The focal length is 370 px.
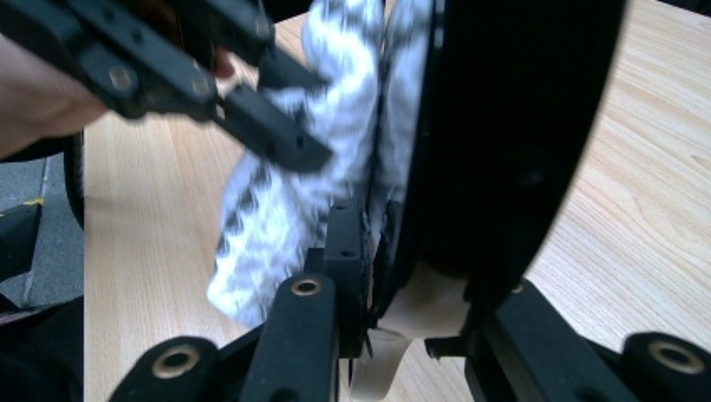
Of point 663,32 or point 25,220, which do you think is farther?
point 25,220

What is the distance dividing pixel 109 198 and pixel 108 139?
0.090 m

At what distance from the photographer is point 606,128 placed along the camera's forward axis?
28.3 centimetres

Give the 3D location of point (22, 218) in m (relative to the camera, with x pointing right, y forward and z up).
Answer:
(-1.151, 1.256, -0.061)

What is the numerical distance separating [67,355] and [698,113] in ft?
1.665

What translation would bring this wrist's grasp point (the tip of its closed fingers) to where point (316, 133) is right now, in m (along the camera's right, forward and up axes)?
(-0.022, 0.012, 0.030)

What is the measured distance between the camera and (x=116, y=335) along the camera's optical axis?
22.8 cm

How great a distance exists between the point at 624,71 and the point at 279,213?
349mm

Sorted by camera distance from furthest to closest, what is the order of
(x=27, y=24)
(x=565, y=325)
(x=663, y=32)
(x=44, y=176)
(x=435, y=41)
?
(x=44, y=176) → (x=663, y=32) → (x=27, y=24) → (x=565, y=325) → (x=435, y=41)

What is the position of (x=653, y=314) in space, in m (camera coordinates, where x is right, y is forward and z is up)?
(0.159, 0.193, -0.060)

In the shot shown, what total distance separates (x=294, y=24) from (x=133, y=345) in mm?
408

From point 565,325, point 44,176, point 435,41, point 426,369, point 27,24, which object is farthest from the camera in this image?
point 44,176

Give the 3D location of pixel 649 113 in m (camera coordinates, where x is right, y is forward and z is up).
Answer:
(0.234, 0.287, 0.070)

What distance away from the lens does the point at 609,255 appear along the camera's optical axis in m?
0.217

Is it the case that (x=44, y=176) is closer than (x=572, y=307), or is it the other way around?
(x=572, y=307)

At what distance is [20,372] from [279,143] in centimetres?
27.2

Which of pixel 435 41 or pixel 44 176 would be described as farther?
pixel 44 176

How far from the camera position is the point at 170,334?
0.223 metres

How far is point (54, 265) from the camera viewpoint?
1155 mm

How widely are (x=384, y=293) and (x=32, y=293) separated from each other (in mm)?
1444

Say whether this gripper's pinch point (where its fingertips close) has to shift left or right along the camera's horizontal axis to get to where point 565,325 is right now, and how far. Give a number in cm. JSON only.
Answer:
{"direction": "right", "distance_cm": 2.7}

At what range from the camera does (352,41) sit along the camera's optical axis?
0.124 meters

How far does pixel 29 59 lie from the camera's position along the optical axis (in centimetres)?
13.1

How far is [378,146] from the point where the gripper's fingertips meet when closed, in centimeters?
3.1

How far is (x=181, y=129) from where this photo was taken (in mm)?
359

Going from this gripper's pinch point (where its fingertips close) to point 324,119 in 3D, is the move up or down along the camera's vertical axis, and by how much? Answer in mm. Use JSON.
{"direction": "up", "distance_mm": 33}

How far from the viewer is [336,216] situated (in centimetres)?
9.2
